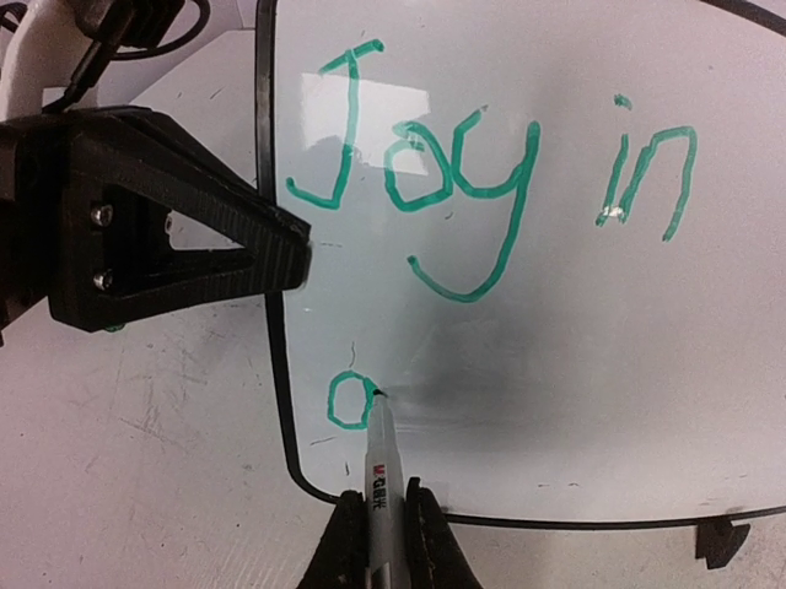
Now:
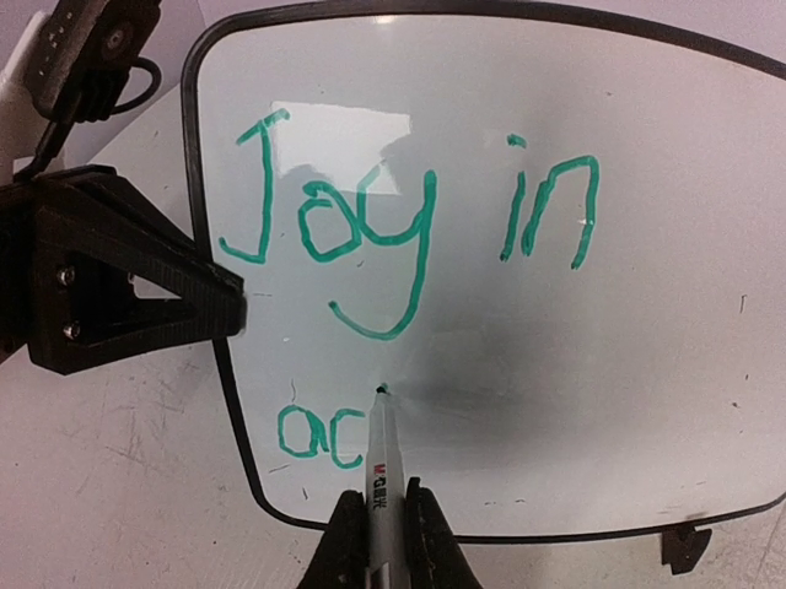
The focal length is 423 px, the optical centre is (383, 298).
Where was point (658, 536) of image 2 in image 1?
[693, 529]
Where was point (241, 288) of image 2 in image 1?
[307, 236]
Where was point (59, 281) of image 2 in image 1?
[93, 221]
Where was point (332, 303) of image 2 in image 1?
[411, 258]
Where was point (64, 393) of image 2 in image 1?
[75, 359]
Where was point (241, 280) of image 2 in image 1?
[308, 227]
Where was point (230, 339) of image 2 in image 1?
[286, 294]
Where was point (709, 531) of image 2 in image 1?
[746, 527]
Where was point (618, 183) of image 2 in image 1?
[712, 156]
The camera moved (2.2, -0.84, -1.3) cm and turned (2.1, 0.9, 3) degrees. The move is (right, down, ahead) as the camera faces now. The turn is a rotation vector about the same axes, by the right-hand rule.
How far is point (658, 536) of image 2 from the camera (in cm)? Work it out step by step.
Same point in image 1: (693, 529)
Lens distortion: too large to triangulate
Depth by eye ≈ 17.5 cm
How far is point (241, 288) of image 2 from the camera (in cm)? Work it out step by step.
Same point in image 1: (307, 236)
Lens distortion: small
Without the rotation = (307, 236) rotated by (-2.1, -0.9, -3) degrees = (298, 256)
Shift in x = 298 − 241 = 57 px
Pixels from centre = 298 − 383 = -85 px
Depth = (focal length × move right − pixels from centre × move ahead) ÷ shift = (423 × 2.2 − (-85) × (-1.3)) ÷ 57 = (930.6 − 110.5) ÷ 57 = 820.1 ÷ 57 = 14.4 cm
